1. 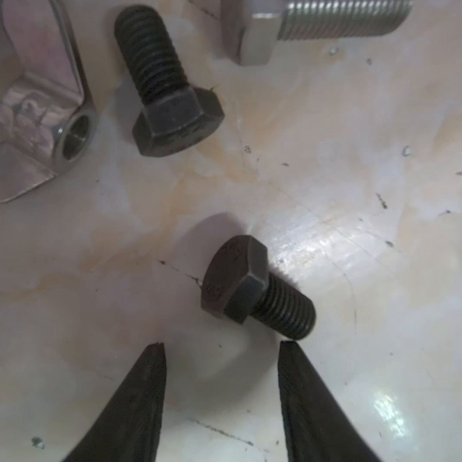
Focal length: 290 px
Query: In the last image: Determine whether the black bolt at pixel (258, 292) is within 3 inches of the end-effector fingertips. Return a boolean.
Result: True
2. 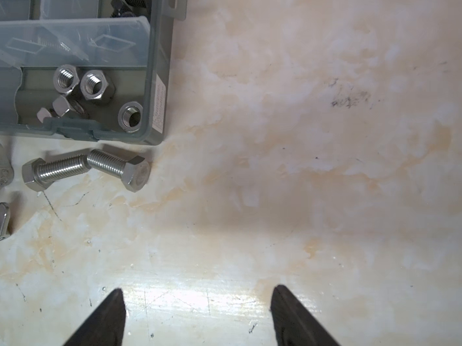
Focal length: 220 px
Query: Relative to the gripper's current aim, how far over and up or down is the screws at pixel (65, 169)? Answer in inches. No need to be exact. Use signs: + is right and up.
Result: [-5, +0]
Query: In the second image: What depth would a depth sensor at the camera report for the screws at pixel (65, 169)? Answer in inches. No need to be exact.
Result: 7
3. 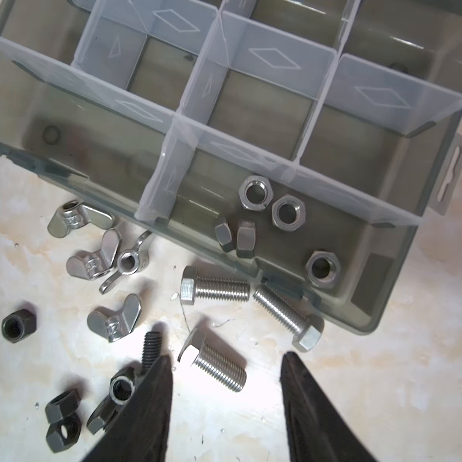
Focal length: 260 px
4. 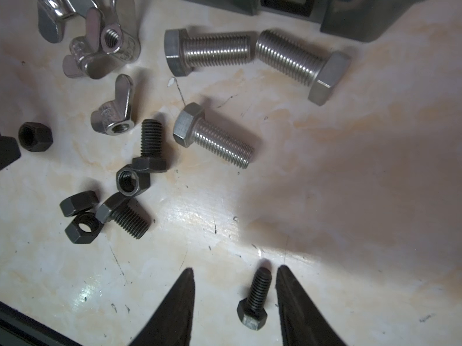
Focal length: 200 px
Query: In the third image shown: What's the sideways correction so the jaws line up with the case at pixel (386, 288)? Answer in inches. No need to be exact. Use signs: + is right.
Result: +4
